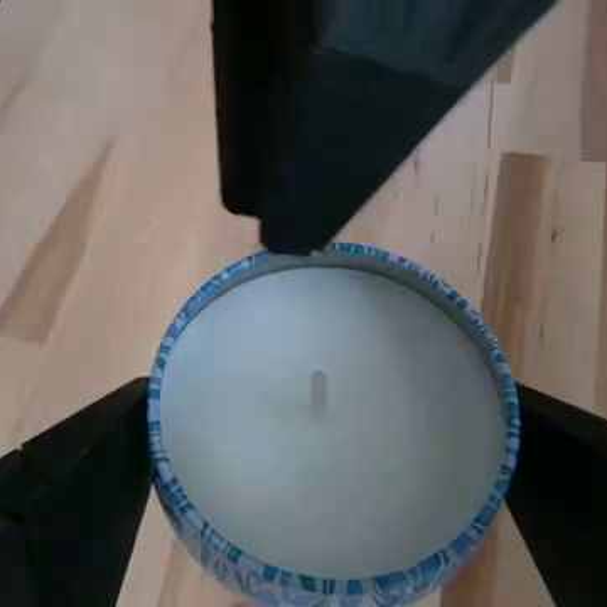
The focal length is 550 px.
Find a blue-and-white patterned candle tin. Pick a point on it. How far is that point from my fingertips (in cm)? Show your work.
Where the fingertips would meet: pixel (331, 397), depth ~ 10.9 cm
Blue-and-white patterned candle tin: pixel (333, 403), depth ~ 9.9 cm
Ahead = object depth - fingertip depth = 9.9 - 10.9 = -1.0 cm
Right of the fingertips ~ -0.1 cm
Down from the fingertips ~ 0.0 cm
Total distance = sqrt(ahead**2 + right**2 + down**2) = sqrt((-1.0)**2 + (-0.1)**2 + 0.0**2) = 1.0 cm
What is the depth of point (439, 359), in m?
0.102
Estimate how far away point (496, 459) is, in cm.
8.9
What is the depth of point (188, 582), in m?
0.201
